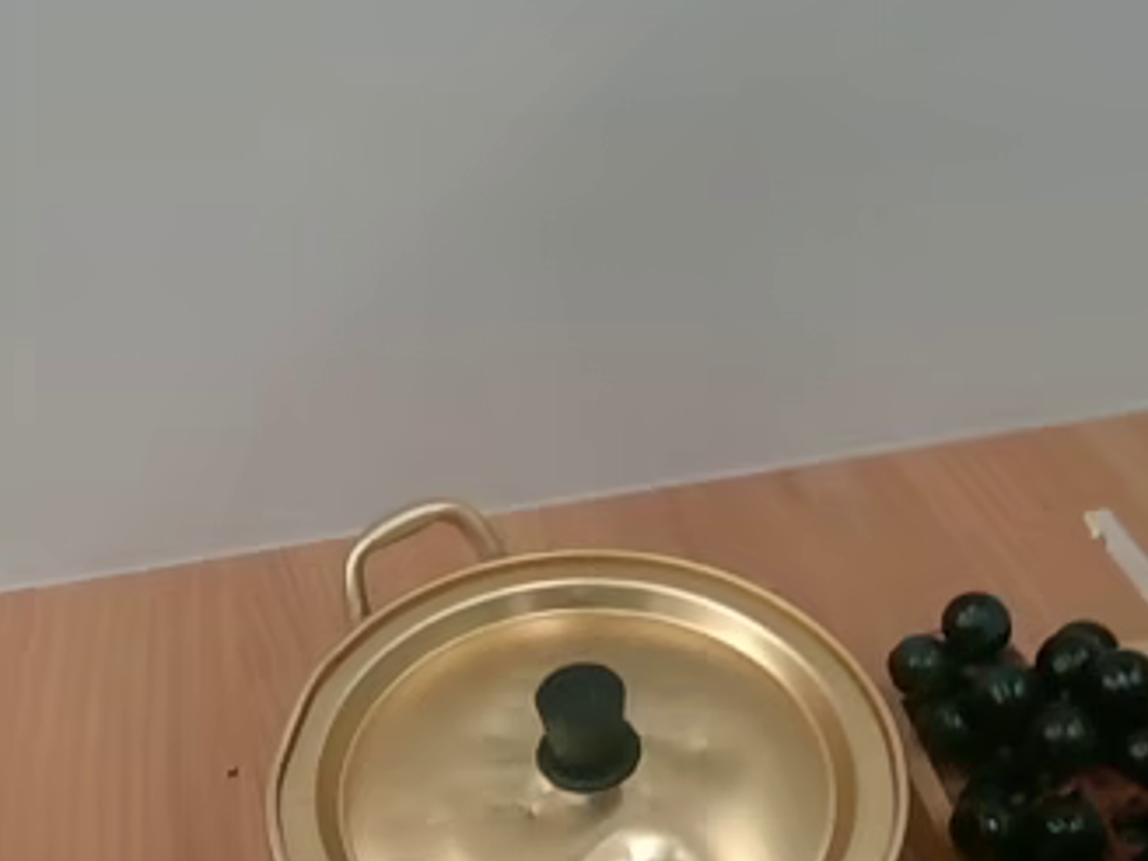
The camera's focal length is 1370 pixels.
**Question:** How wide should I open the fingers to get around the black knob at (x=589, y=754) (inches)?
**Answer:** I'd put it at 0.9 inches.

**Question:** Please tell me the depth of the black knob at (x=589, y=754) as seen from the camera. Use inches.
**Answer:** Roughly 13.9 inches from the viewpoint.

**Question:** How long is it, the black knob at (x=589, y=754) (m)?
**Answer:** About 0.034 meters.

